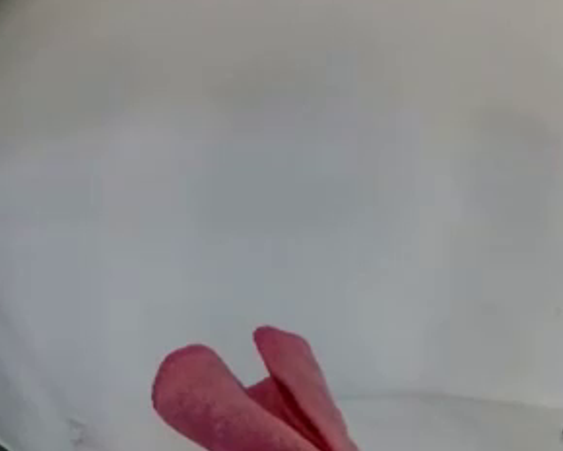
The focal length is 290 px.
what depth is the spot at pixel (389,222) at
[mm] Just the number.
533
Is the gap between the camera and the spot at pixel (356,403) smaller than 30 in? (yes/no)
Yes
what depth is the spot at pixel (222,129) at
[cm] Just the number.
66
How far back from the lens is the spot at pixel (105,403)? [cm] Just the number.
68
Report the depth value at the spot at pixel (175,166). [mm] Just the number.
683
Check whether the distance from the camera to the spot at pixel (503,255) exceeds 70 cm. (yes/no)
No
